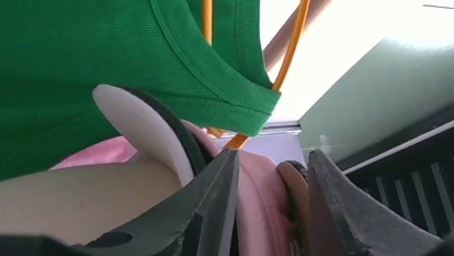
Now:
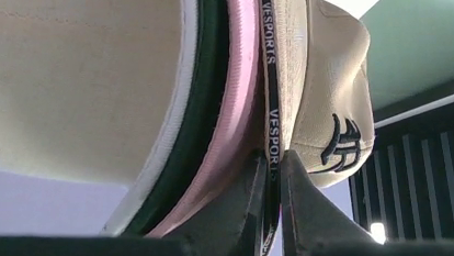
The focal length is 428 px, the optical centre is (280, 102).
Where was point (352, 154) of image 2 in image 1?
out of view
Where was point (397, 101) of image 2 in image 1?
[366, 147]
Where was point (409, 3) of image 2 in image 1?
[364, 72]
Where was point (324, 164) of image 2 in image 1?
out of view
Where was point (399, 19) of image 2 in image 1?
[357, 85]
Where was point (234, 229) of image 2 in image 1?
on the gripper
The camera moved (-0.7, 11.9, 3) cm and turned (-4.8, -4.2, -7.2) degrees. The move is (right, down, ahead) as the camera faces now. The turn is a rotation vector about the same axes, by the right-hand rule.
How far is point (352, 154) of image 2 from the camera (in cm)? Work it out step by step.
Same point in image 1: out of view, so can't triangulate
Estimated depth ≈ 20.4 cm
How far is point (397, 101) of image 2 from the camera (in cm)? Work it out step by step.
Same point in image 1: (366, 147)
Lens distortion: small
With the camera's turn undone = (366, 147) rotated by (4.8, 4.2, 7.2) degrees = (394, 124)
Shift in y = 124 − 101 = 23 px
Pixels from centre = 124 − 102 = 22 px
Depth = (focal length × move down − pixels from centre × move ahead) / shift = (428 × 11.9 − 22 × 3) / 23 = (5093.2 − 66) / 23 = 5027.2 / 23 = 218.6 cm
